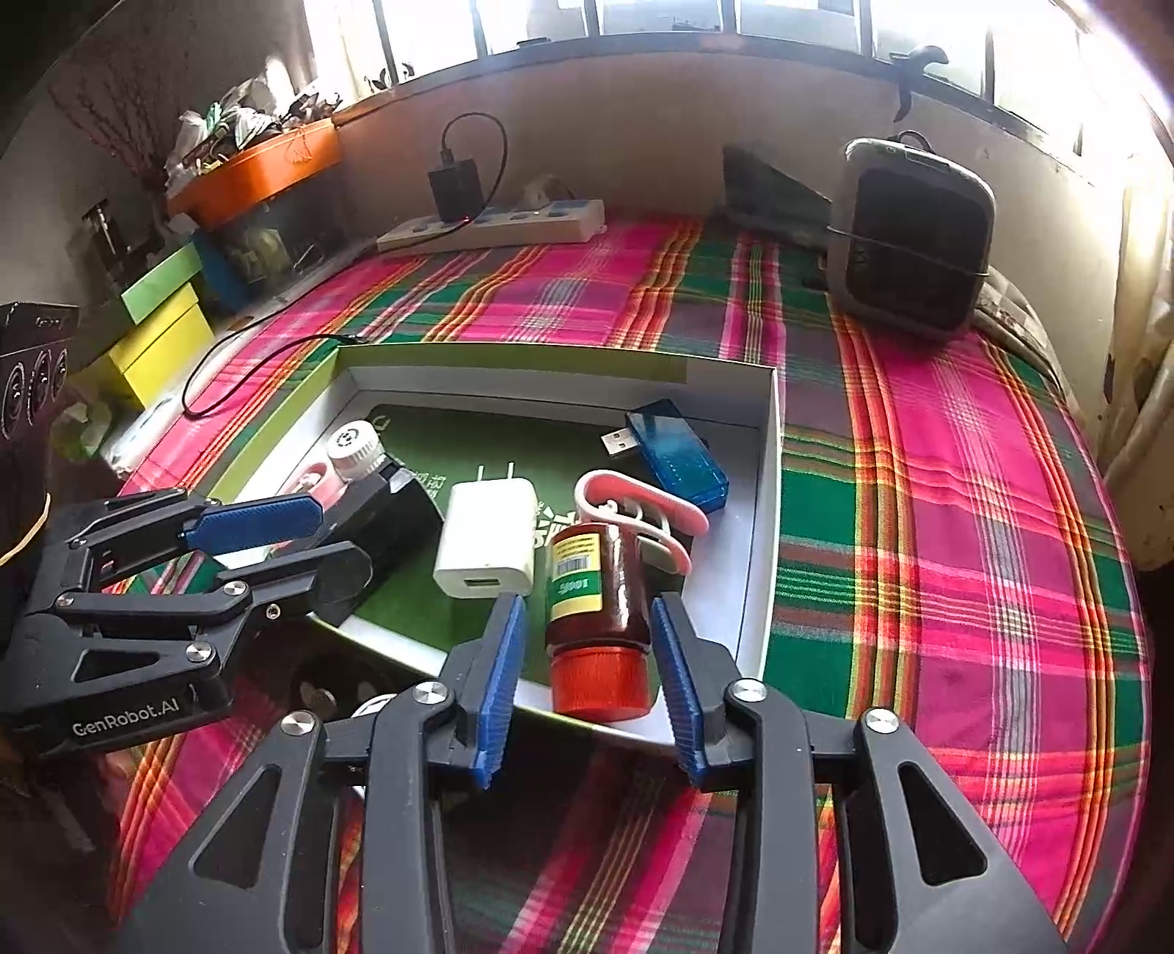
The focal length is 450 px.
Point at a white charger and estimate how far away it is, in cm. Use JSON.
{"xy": [486, 538], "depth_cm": 15.1}
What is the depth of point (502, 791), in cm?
11.7
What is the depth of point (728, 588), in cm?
15.0
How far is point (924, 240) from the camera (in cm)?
19.0
